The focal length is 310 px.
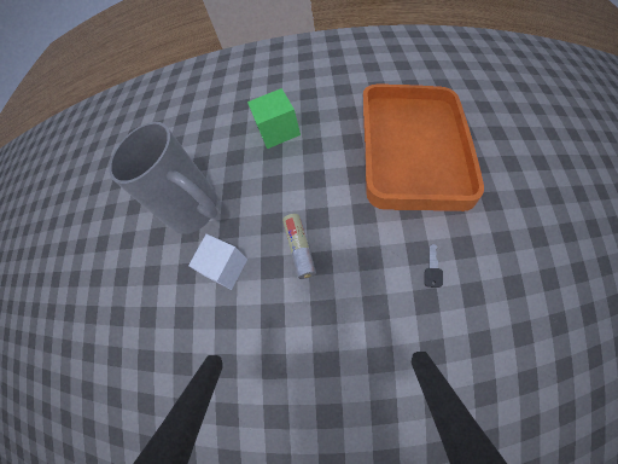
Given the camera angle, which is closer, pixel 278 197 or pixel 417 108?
pixel 278 197

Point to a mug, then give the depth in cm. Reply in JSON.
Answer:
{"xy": [161, 175], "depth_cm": 25.1}

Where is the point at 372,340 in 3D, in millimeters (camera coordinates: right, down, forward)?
(59, 100, 267)

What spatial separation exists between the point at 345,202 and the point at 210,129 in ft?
0.745

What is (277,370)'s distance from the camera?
0.877 feet

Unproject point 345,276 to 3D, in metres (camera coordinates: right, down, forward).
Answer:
(0.036, 0.043, 0.295)

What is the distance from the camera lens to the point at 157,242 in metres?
0.343

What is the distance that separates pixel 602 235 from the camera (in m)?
0.260

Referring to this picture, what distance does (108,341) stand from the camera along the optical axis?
300mm

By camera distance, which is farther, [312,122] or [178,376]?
[312,122]

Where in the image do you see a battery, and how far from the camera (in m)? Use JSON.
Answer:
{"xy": [298, 247], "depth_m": 0.295}

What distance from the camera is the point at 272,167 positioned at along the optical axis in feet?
1.183

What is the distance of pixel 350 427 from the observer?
237mm

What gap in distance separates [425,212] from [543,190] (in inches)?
6.61

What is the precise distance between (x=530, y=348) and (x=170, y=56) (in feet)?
8.081

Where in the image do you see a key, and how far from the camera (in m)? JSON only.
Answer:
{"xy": [433, 271], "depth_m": 0.281}

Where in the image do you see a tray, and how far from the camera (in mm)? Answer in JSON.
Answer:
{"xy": [419, 150], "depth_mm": 338}

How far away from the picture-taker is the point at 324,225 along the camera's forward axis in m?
0.320

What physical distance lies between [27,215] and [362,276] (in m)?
0.624

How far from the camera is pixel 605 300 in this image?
231 millimetres

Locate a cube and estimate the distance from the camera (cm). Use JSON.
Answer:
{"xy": [219, 261], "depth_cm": 28.0}

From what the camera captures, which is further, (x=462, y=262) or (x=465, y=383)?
(x=462, y=262)
